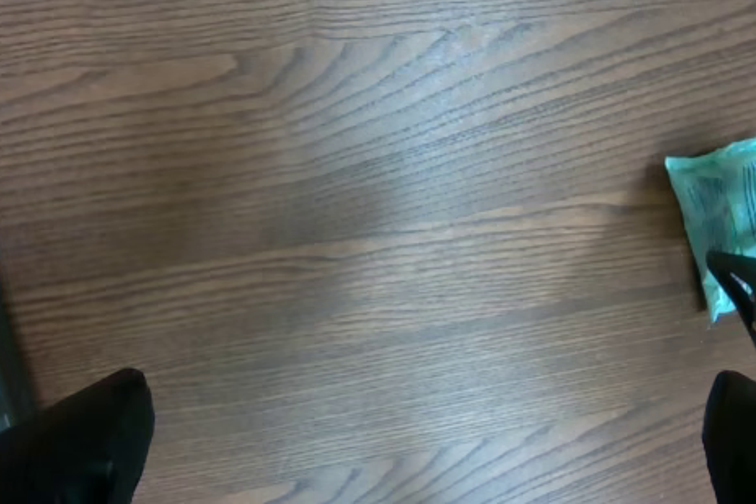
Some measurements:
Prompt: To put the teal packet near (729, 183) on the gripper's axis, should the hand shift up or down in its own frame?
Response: down

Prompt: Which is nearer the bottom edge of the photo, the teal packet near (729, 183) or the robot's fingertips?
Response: the robot's fingertips

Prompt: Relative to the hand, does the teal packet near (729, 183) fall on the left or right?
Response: right

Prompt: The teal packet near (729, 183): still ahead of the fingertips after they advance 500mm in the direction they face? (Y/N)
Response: N

